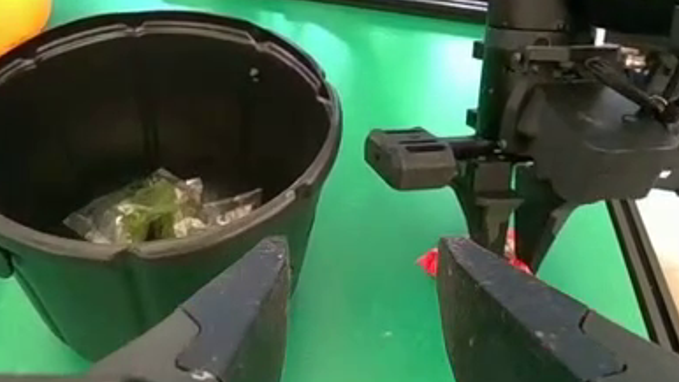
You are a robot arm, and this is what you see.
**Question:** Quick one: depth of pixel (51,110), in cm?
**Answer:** It's about 29.8 cm away.

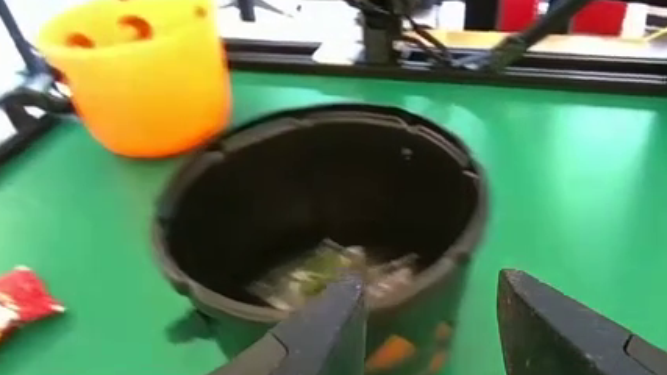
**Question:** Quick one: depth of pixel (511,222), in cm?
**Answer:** It's about 42.2 cm away.

